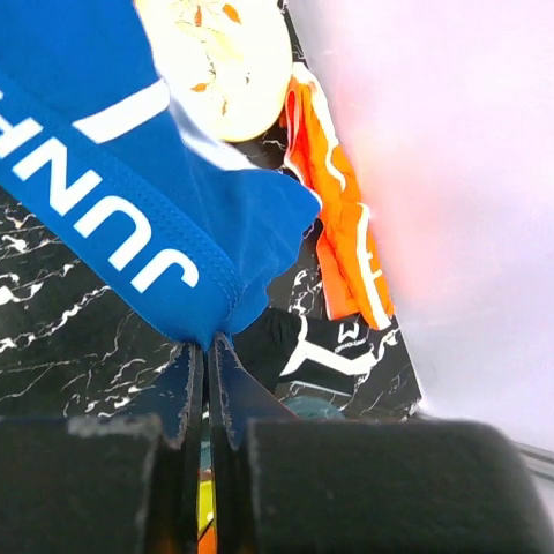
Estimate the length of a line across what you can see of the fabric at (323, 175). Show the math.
Real size: about 32.7 cm
Endpoints: (293, 70), (364, 317)
Size in pixels = sqrt((364 - 293)^2 + (317 - 70)^2) = 257 px
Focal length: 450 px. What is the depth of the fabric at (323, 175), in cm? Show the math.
Depth = focal length * real size / size in pixels = 450 * 32.7 / 257 = 57.3 cm
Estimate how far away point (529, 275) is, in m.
0.480
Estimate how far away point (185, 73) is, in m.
0.473
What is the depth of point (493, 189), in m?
0.466
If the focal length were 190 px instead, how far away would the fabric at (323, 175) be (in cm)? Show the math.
Depth = focal length * real size / size in pixels = 190 * 32.7 / 257 = 24.2 cm
